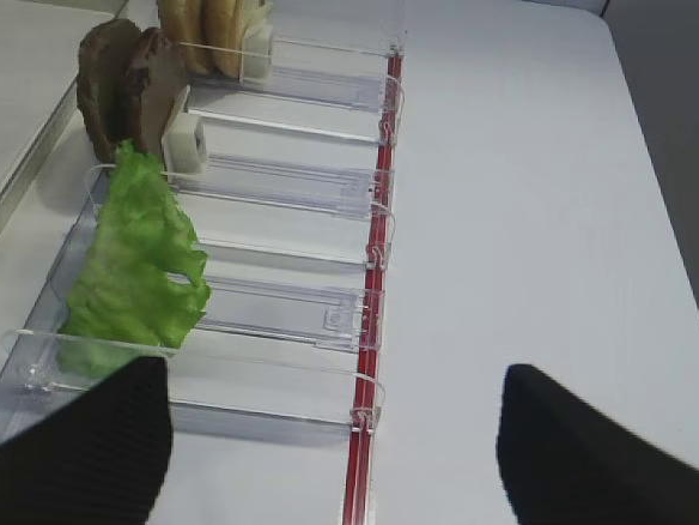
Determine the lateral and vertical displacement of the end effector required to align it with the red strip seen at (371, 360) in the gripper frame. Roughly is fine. Right by 2 centimetres, then down by 10 centimetres.
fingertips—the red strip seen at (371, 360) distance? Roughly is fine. Approximately 20 centimetres.
